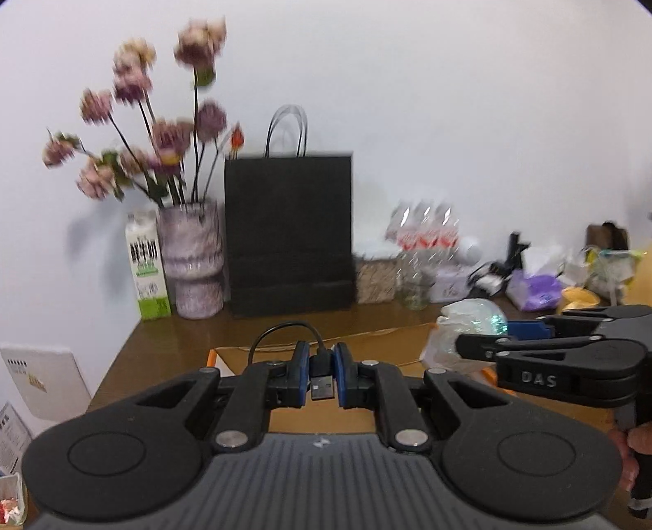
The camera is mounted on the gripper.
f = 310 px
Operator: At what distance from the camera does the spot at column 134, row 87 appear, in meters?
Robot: 0.339
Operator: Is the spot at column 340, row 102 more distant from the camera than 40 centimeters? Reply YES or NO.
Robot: YES
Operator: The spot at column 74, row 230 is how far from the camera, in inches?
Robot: 23.8
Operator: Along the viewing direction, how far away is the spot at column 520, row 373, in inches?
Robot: 4.9
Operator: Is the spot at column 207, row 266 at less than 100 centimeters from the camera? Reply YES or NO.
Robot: YES
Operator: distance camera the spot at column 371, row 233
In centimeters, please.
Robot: 75.3
